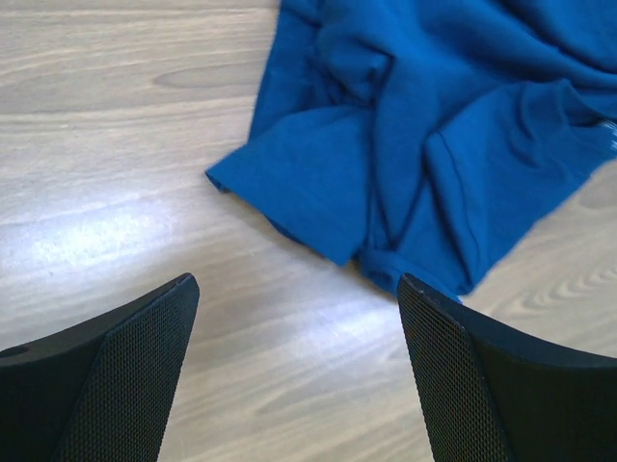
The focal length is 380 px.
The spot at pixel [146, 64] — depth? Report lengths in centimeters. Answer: Approx. 22.5 centimetres.
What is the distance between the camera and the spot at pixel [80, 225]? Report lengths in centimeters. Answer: Approx. 21.3 centimetres.
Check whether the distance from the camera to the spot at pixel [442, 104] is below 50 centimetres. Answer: Yes.
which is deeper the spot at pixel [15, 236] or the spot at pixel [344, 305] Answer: The spot at pixel [344, 305].
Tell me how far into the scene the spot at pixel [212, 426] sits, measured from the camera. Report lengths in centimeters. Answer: Approx. 23.2 centimetres.
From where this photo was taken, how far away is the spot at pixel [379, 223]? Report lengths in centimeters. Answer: Approx. 24.6 centimetres.
